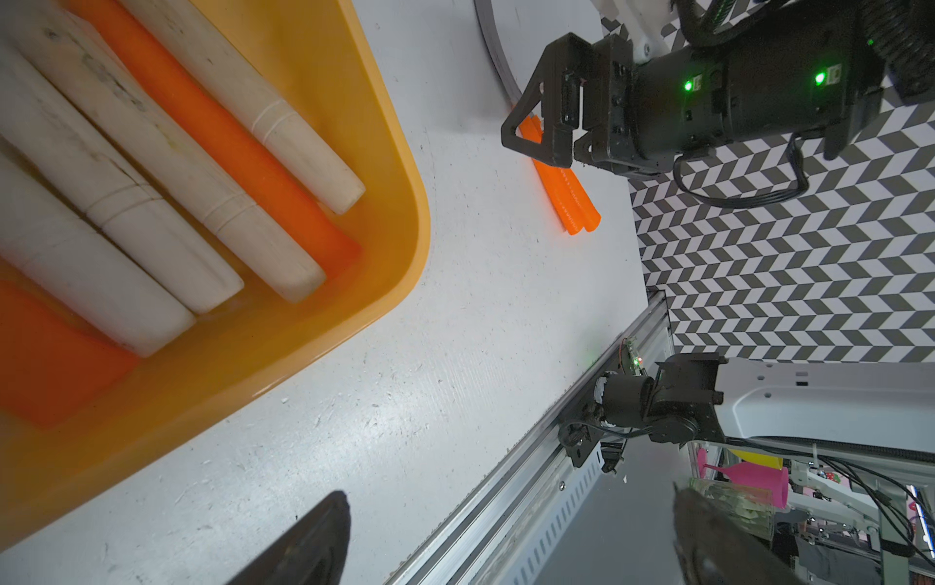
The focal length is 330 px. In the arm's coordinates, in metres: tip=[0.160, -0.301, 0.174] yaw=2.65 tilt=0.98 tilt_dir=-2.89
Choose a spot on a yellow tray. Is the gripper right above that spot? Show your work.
Yellow tray: at (258, 338)
Spot straight below the gripper: (303, 419)
Gap right in the image ~ -0.032 m
Gap up in the image ~ 0.044 m
Image right, in the arm's axes = (cos(yaw), sin(yaw)) = (cos(2.65), sin(2.65)) = (-0.882, 0.472)
Image up, in the arm's axes = (-sin(yaw), cos(yaw)) = (-0.472, -0.882)
Move = gap right * image right + gap up * image up = -0.032 * (-0.882, 0.472) + 0.044 * (-0.472, -0.882) = (0.007, -0.054) m
Target = tip + move = (0.160, -0.301) + (0.007, -0.054) = (0.167, -0.355) m
Length of the move = sqrt(0.007**2 + (-0.054)**2) = 0.054 m
Lined up (within 0.02 m)? 0.054 >= 0.02, so no
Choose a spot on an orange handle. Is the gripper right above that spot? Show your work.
Orange handle: at (163, 78)
Spot straight below the gripper: (303, 419)
Gap right in the image ~ -0.075 m
Gap up in the image ~ 0.146 m
Image right, in the arm's axes = (cos(yaw), sin(yaw)) = (cos(2.65), sin(2.65)) = (-0.882, 0.472)
Image up, in the arm's axes = (-sin(yaw), cos(yaw)) = (-0.472, -0.882)
Move = gap right * image right + gap up * image up = -0.075 * (-0.882, 0.472) + 0.146 * (-0.472, -0.882) = (-0.003, -0.164) m
Target = tip + move = (0.160, -0.301) + (-0.003, -0.164) = (0.157, -0.465) m
Length of the move = sqrt((-0.003)**2 + (-0.164)**2) = 0.164 m
Lined up (within 0.02 m)? 0.164 >= 0.02, so no
